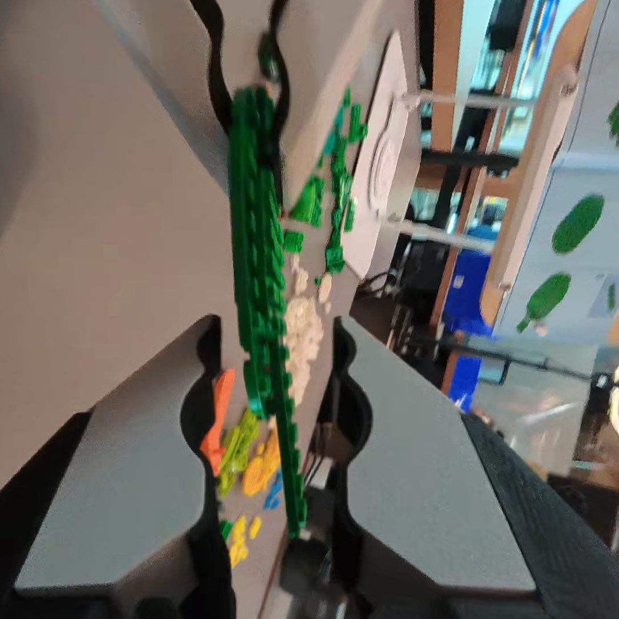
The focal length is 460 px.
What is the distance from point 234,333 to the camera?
30.2 centimetres

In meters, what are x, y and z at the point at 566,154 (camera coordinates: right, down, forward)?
(0.230, -0.135, 0.456)

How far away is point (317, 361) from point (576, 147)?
30.9cm

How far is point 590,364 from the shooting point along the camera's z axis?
12.333 feet

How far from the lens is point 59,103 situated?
0.497ft

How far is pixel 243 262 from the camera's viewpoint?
0.359ft

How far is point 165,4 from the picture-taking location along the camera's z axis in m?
0.10

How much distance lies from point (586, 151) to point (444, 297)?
55.21 inches

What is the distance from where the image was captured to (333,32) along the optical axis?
0.355 feet

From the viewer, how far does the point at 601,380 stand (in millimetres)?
1594

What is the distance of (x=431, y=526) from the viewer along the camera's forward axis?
0.227 feet

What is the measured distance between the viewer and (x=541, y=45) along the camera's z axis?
161.47 inches

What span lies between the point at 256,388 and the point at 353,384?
2.5 centimetres

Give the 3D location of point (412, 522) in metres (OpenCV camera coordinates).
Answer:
(0.016, 0.034, 0.069)

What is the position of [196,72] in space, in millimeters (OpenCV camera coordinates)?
(-27, -54, 113)
